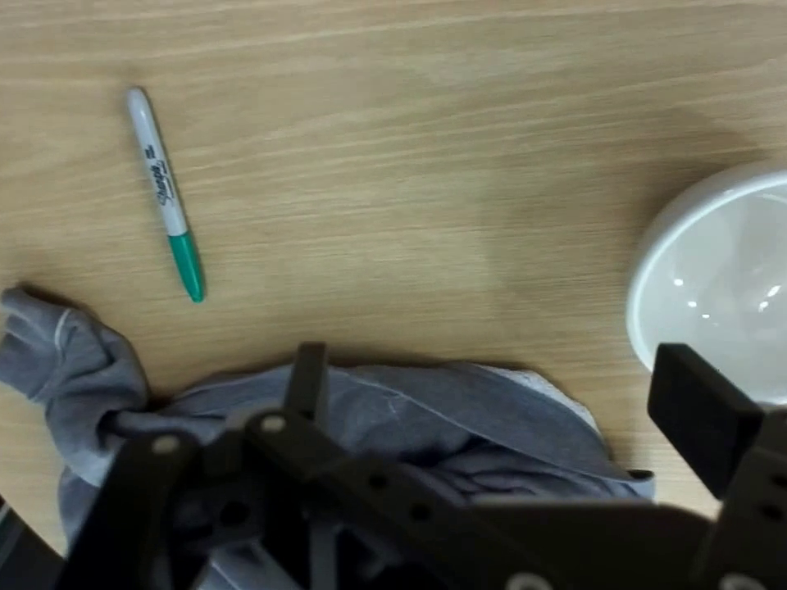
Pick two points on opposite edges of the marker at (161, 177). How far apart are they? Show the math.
Actual span ≈ 13.5 cm
Edge pixels: (134, 88), (199, 302)
Apparent span = √((199 − 134)² + (302 − 88)²) = 224 px
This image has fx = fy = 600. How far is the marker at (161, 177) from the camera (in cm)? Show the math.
Depth = focal length × actual span ÷ apparent span = 600 × 13.5 ÷ 224 = 36.2 cm
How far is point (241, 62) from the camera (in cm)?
31.5
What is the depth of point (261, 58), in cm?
31.3
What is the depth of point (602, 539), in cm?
8.8
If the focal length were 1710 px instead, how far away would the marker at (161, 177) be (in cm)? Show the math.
Depth = focal length × actual span ÷ apparent span = 1710 × 13.5 ÷ 224 = 103.1 cm
